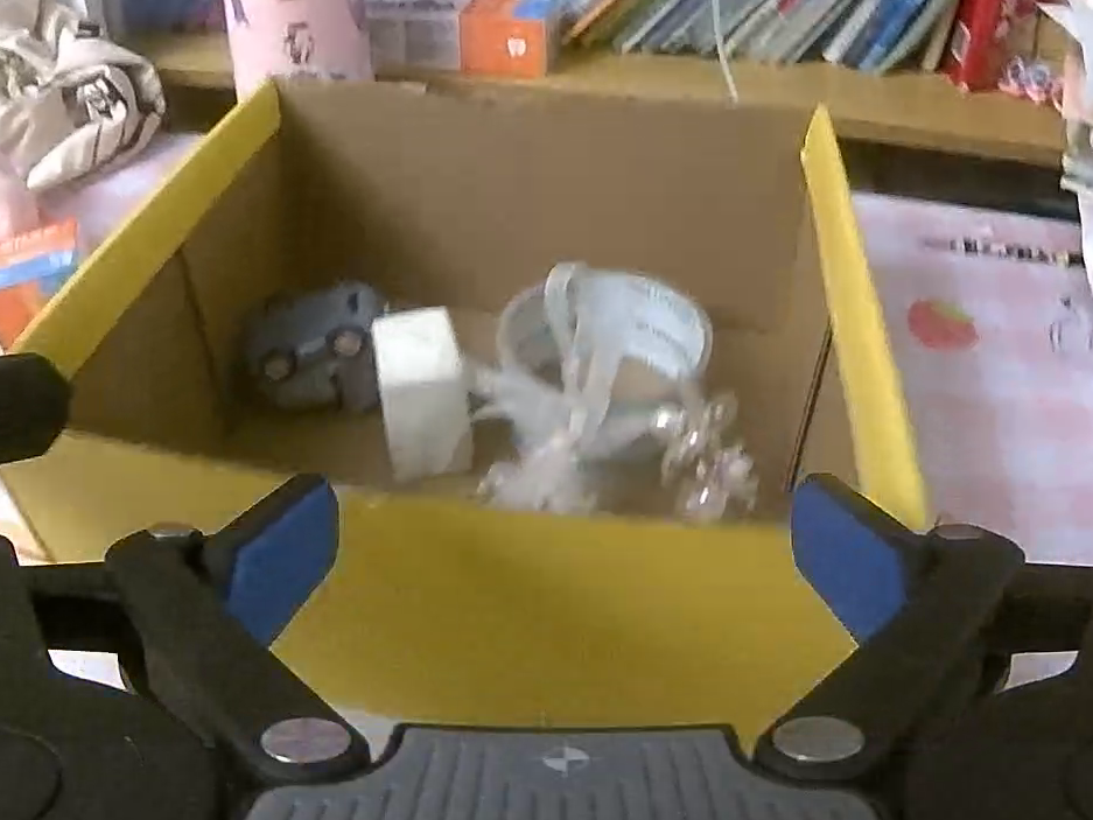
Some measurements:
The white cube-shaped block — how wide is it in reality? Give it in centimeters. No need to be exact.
About 3 cm across.
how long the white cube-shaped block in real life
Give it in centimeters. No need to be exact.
I'd put the white cube-shaped block at 6 cm.
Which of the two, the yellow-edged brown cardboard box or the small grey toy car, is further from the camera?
the small grey toy car
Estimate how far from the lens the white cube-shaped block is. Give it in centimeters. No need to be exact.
30 cm from the camera.
